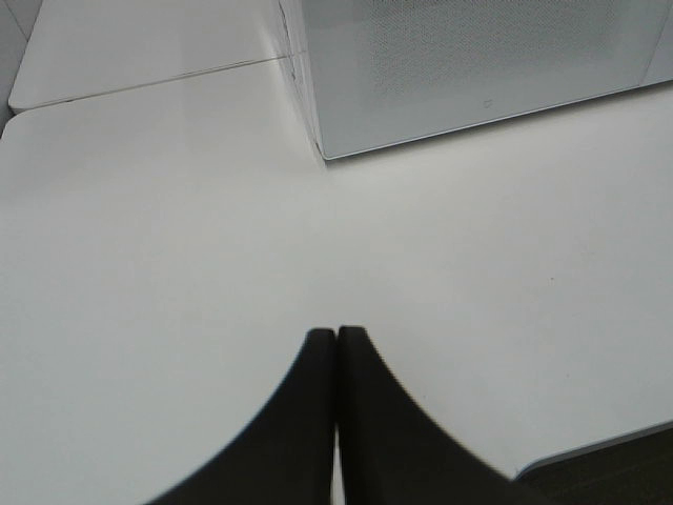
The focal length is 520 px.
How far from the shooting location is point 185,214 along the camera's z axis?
53.4 centimetres

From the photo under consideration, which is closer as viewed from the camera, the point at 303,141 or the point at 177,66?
the point at 303,141

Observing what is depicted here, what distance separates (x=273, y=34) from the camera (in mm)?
783

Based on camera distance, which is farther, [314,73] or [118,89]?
[118,89]

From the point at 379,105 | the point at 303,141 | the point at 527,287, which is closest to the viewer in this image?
the point at 527,287

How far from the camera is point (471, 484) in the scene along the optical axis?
6.2 centimetres

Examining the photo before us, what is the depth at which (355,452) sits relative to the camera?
7.8 centimetres

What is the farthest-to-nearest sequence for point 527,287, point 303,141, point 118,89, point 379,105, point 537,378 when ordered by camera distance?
point 118,89
point 303,141
point 379,105
point 527,287
point 537,378

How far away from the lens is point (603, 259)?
43.5 centimetres

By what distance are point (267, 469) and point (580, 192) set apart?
0.490 m

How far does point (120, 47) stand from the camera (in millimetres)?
816

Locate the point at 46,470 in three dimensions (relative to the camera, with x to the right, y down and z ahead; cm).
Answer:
(-20.2, 16.9, 36.7)

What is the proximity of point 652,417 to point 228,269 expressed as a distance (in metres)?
0.344

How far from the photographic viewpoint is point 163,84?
719 mm

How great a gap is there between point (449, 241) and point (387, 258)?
0.191 feet

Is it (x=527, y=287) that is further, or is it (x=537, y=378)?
(x=527, y=287)

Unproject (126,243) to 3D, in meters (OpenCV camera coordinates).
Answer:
(-0.205, 0.014, 0.514)

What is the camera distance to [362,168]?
21.58 inches

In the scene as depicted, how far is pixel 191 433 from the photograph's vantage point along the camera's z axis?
1.224 ft

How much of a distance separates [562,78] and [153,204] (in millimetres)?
440

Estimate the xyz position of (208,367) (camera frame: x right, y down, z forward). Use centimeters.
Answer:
(-9.8, 10.8, 40.8)

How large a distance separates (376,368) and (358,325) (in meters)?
0.325

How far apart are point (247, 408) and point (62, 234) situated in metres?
0.292
